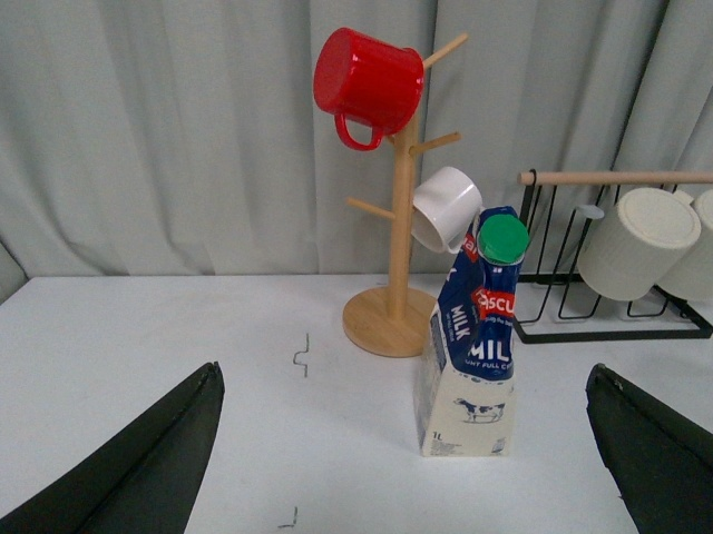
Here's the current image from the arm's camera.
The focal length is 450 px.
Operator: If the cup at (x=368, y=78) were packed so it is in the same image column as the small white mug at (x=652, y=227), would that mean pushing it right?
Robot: Yes.
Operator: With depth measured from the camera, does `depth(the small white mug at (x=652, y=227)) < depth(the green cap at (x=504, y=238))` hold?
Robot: No.
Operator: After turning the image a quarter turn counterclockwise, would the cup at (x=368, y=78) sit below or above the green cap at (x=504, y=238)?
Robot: Below.
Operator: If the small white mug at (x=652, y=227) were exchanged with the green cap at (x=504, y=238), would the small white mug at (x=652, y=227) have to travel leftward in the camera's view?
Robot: Yes.
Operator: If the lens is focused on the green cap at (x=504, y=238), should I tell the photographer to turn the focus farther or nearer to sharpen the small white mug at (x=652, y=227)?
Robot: Farther.
